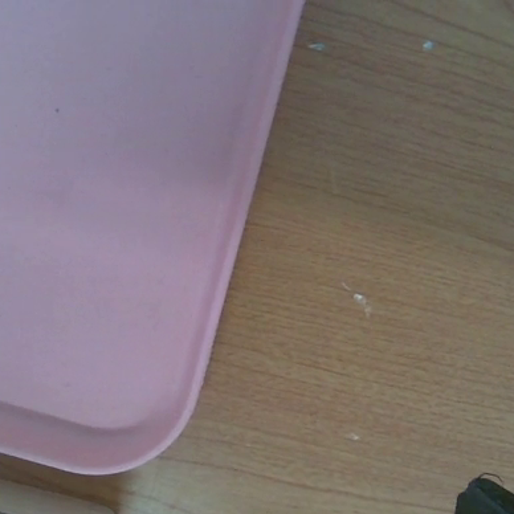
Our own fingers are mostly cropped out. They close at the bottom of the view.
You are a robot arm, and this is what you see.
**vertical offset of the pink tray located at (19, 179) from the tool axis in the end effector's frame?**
0.038 m up

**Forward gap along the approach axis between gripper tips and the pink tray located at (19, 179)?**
0.103 m

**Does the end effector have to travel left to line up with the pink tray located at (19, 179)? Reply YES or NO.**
YES

